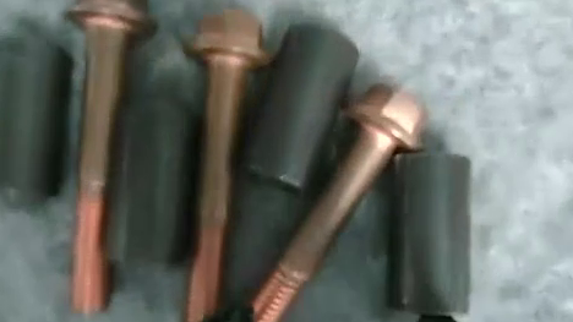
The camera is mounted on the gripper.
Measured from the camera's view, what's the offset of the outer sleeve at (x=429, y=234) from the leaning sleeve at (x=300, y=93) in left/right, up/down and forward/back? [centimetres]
Right: 2.7 centimeters, down: 3.0 centimeters and back: 0.2 centimeters.
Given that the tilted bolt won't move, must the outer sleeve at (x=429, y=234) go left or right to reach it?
Left.
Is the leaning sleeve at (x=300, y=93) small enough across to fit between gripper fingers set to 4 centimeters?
Yes.
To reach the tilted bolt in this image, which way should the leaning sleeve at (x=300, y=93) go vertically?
Down.
